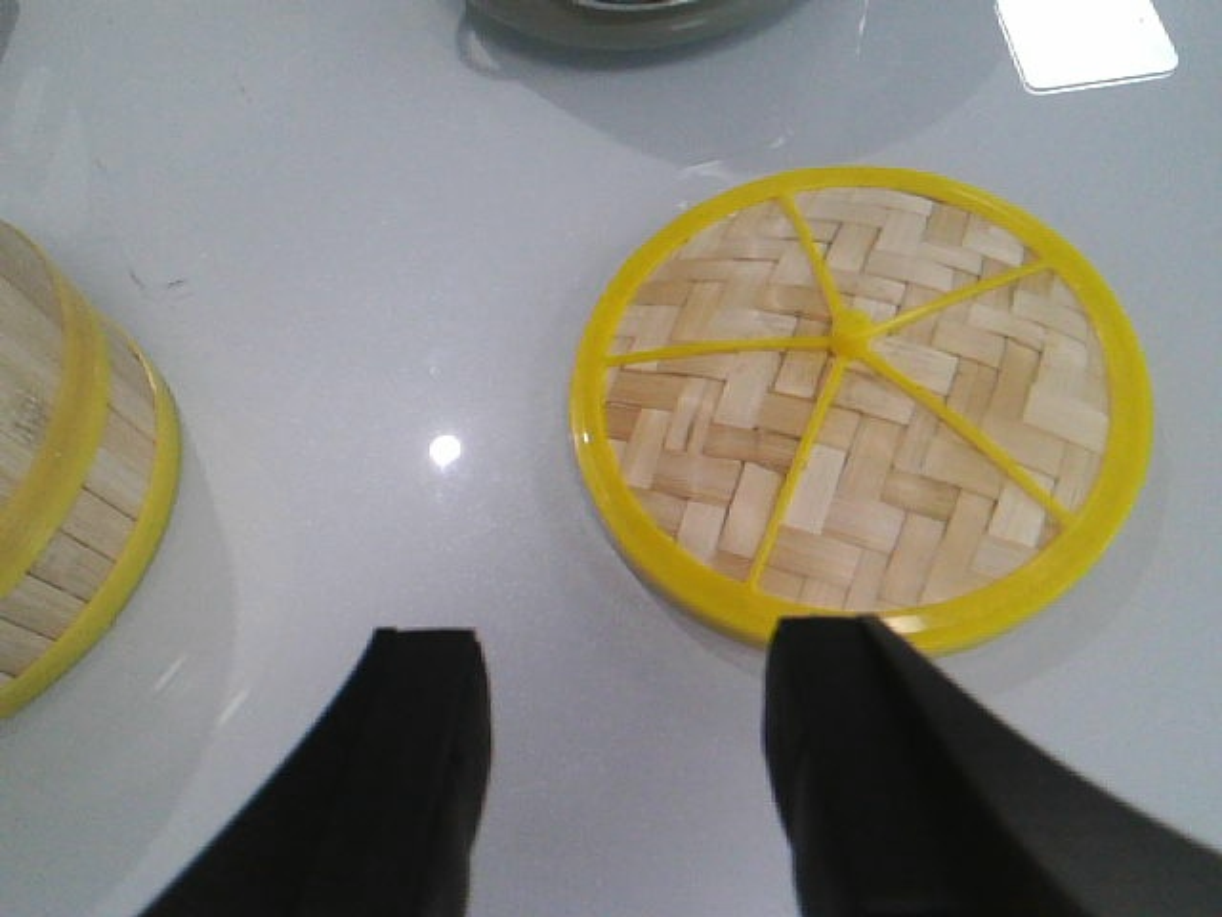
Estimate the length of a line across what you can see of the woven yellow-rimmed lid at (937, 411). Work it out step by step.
True span ≈ 21.6 cm
Edge pixels: (571, 391), (1149, 423)
Span in pixels = √((1149 − 571)² + (423 − 391)²) = 579 px
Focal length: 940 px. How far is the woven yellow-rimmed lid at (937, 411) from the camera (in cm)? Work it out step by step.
Depth = focal length × true span ÷ span in pixels = 940 × 21.6 ÷ 579 = 35.1 cm
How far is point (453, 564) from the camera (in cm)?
37.8
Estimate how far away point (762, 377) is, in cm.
35.9
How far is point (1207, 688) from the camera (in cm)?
32.1
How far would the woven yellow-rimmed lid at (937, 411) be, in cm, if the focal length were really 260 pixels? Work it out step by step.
Depth = focal length × true span ÷ span in pixels = 260 × 21.6 ÷ 579 = 9.7 cm
